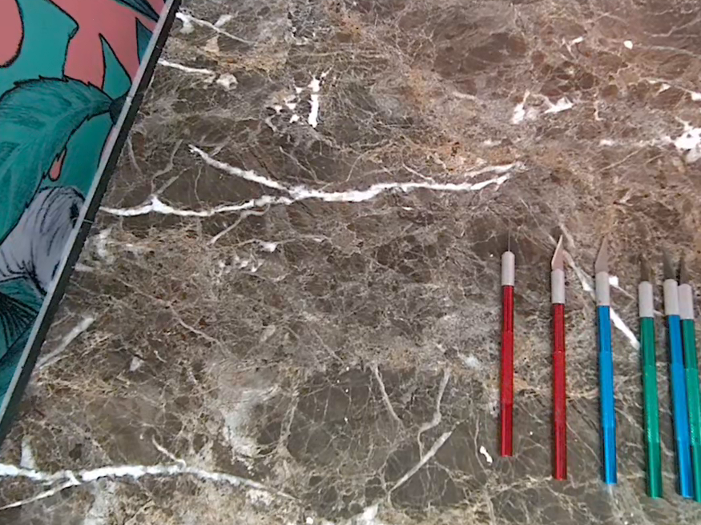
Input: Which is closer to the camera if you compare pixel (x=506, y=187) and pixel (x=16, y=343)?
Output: Pixel (x=506, y=187)
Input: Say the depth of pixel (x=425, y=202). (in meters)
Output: About 0.360 m
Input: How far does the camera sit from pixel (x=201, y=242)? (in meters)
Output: About 0.384 m
